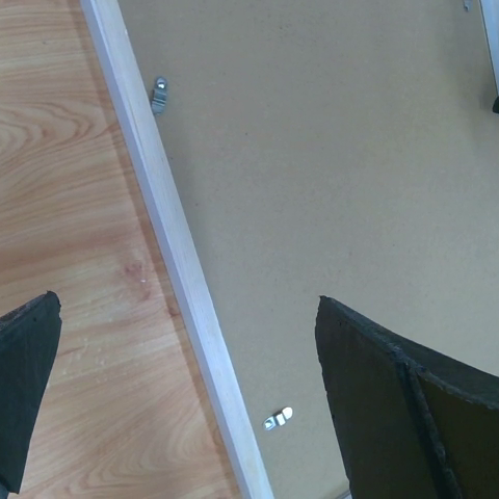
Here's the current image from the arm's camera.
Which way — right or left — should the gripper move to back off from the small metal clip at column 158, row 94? Right.
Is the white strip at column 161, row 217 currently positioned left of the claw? Yes.
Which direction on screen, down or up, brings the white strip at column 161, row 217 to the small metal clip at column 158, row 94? Up.
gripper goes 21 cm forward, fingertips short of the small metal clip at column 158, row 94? No.
